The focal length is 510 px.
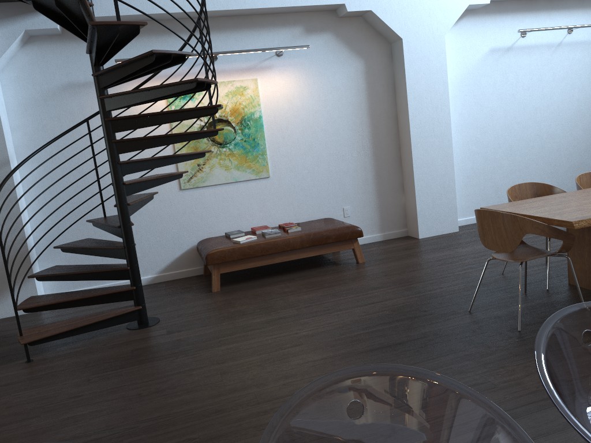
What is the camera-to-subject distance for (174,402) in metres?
3.14

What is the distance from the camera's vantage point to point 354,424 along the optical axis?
106 centimetres

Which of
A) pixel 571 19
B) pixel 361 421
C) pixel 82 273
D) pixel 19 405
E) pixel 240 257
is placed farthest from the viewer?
pixel 571 19

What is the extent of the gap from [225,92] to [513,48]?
4100 millimetres

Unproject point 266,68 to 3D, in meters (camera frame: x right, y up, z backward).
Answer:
(-0.35, 1.86, -6.20)

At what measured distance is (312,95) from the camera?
6403 millimetres

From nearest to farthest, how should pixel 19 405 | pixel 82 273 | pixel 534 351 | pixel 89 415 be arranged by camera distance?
1. pixel 534 351
2. pixel 89 415
3. pixel 19 405
4. pixel 82 273

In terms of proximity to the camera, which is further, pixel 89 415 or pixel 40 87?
pixel 40 87

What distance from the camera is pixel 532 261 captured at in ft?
16.8

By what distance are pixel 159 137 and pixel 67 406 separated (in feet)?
7.60

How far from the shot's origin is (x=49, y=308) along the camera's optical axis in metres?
4.45

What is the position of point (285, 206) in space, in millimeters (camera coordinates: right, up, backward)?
(-128, 194, -6476)

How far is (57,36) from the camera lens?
18.1 feet

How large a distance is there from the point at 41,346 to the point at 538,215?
4153 millimetres

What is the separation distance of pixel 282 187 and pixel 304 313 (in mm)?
2354

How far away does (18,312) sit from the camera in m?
5.47

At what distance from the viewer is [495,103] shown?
7164mm

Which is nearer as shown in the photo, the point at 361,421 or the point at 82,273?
the point at 361,421

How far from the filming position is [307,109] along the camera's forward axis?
6409mm

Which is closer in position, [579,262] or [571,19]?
[579,262]

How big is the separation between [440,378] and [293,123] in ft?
18.2

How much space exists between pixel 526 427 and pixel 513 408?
0.17 metres

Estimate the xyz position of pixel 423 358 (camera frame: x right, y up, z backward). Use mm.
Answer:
(833, -889, -3320)
